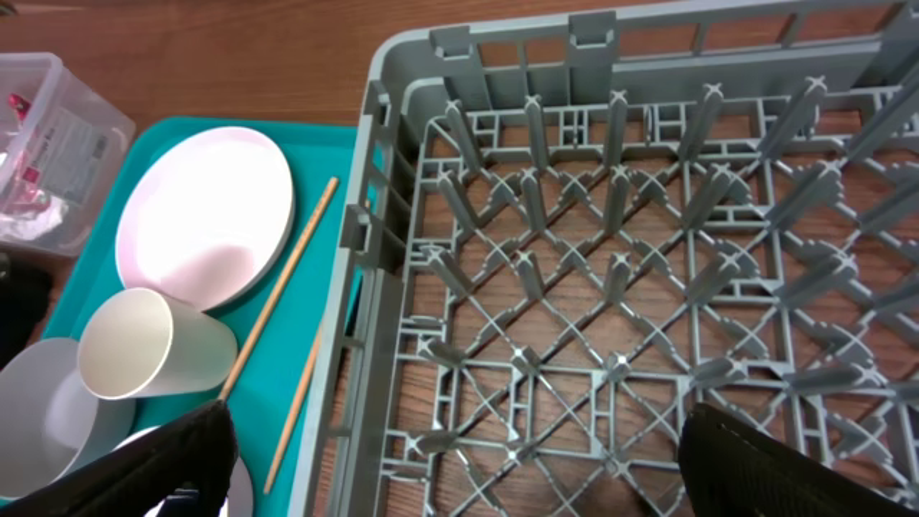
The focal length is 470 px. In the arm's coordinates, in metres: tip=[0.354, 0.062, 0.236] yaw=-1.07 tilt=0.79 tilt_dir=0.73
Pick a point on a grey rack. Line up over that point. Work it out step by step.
Grey rack: pixel (589, 33)
Spot straight below the gripper: (533, 423)
Gap right in the image ≈ 0.054 m
Gap up in the image ≈ 0.246 m
Image right, in the arm's axes = (cos(yaw), sin(yaw)) = (cos(-1.07), sin(-1.07)) = (0.480, -0.877)
Image up, in the arm's axes = (-sin(yaw), cos(yaw)) = (0.877, 0.480)
Move = gap right × image right + gap up × image up = 0.054 × (0.480, -0.877) + 0.246 × (0.877, 0.480) = (0.242, 0.071) m
New position = tip + move = (0.354, 0.062) + (0.242, 0.071) = (0.596, 0.133) m
Length of the move = √(0.242² + 0.071²) = 0.252 m
Lined up before moving (within 0.02 m)? 0.252 ≥ 0.02, so no
